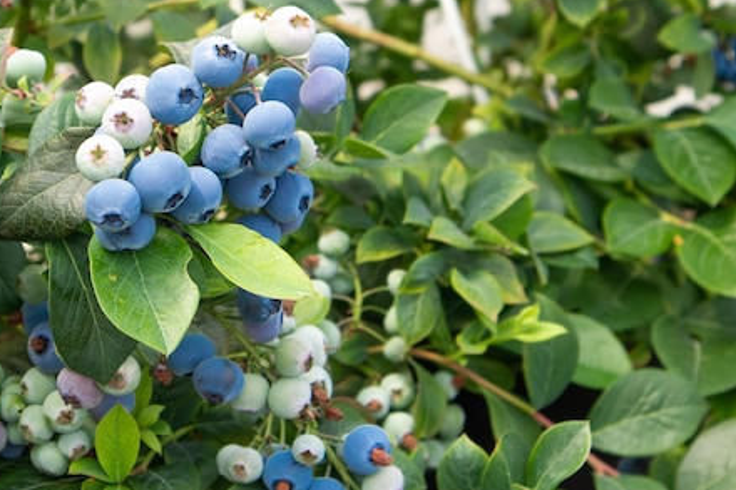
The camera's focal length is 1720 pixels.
the cluster of blueberries at x=233, y=136 real width	54 mm
the ripe blue blueberry at x=161, y=181 width across	16 mm
the cluster of blueberries at x=233, y=136 length estimate	82 mm
est. distance the cluster of blueberries at x=233, y=136 to the ripe blue blueberry at x=161, y=181	26 mm
the cluster of blueberries at x=233, y=136 observed depth	455 mm
